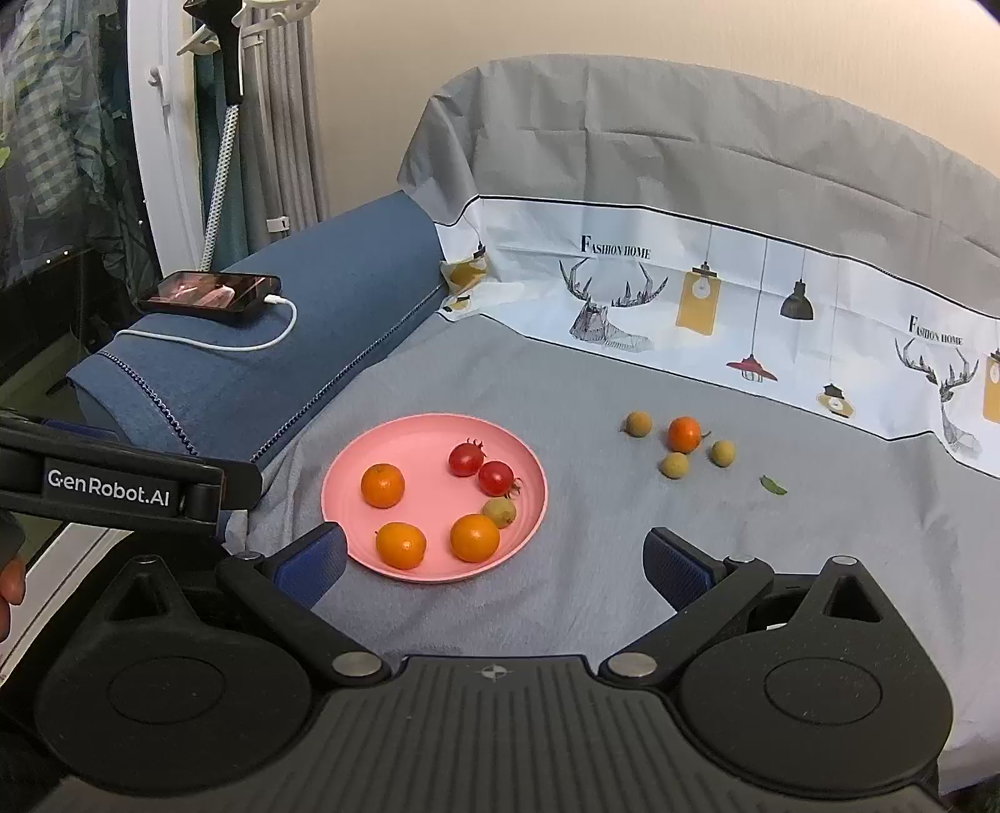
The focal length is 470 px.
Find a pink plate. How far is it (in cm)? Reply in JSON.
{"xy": [418, 444], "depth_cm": 47.5}
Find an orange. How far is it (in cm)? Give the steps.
Pixel: (474, 535)
Edges: (450, 538), (499, 538)
Size in pixels = 499 - 450 = 49 px
Physical size: about 3.9 cm
Distance = focal length * physical size / size in pixels = 470 * 3.9 / 49 = 37.4 cm
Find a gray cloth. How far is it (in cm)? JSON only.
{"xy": [494, 613], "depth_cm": 33.6}
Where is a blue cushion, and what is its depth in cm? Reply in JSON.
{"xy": [362, 275], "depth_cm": 55.3}
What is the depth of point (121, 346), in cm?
33.5
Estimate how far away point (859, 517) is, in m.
0.387
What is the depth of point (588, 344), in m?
0.661
